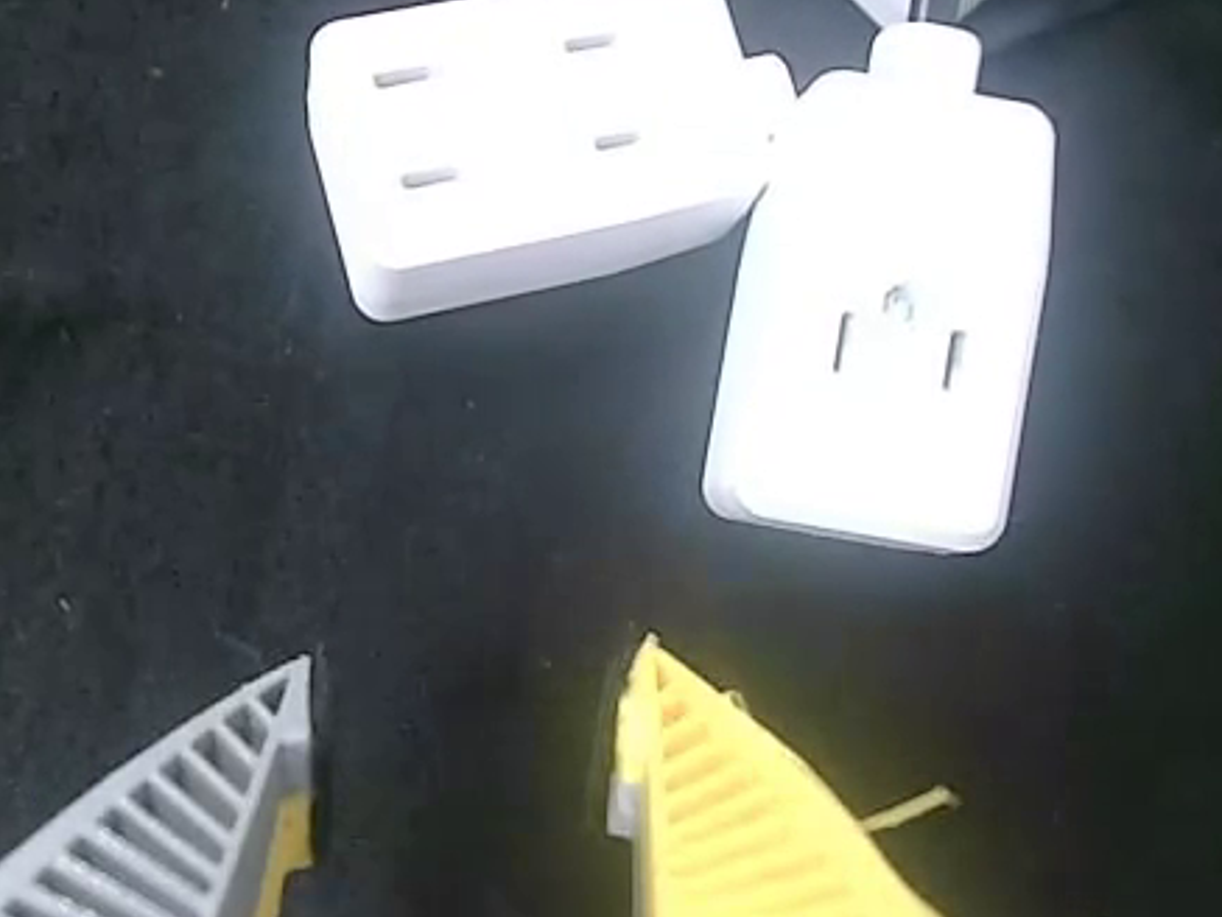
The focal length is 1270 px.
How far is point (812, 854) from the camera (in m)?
0.097
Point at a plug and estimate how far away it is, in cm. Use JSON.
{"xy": [529, 138], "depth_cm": 13.6}
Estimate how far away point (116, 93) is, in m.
0.159
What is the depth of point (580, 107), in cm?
13.7
